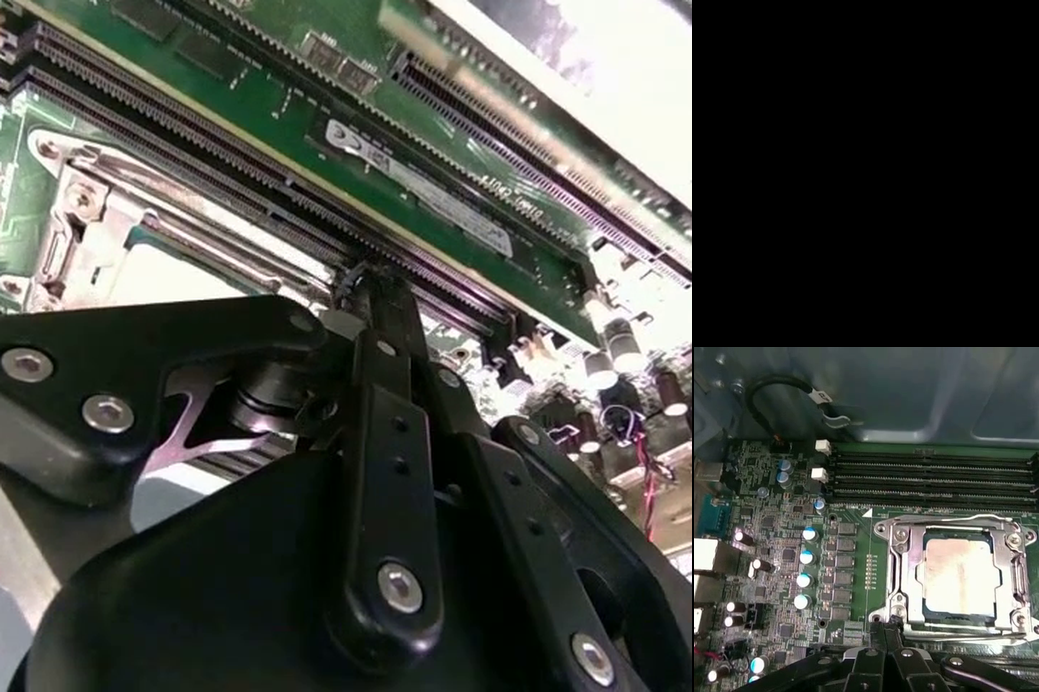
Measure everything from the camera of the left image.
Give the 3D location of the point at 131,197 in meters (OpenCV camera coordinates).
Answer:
(-0.054, -0.038, 0.143)

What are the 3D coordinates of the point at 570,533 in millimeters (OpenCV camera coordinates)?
(40, 33, 101)

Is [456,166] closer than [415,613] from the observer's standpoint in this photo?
No

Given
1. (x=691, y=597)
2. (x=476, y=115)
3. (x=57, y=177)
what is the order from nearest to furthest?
(x=691, y=597) < (x=476, y=115) < (x=57, y=177)

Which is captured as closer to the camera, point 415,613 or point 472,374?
point 415,613

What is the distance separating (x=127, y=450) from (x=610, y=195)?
0.203 ft

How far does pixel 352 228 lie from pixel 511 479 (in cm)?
7.9

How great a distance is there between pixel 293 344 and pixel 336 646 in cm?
5.7

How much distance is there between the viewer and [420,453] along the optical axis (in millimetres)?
89

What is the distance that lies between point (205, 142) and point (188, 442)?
0.07m

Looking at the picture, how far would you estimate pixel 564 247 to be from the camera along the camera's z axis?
0.14 meters

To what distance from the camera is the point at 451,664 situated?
0.07 metres

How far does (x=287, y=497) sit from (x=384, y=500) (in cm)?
1.3

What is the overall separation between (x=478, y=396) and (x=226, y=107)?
125mm

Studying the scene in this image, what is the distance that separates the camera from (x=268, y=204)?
142 millimetres

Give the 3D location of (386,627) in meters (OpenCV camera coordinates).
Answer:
(0.004, 0.029, 0.060)

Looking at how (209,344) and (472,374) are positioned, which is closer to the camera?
(209,344)

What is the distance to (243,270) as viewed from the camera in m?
0.16

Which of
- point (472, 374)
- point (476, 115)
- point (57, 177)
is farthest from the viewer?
point (472, 374)

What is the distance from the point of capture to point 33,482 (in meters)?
0.07

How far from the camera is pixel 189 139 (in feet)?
0.44

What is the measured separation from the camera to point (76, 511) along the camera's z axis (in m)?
0.07

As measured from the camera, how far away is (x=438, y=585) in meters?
0.07
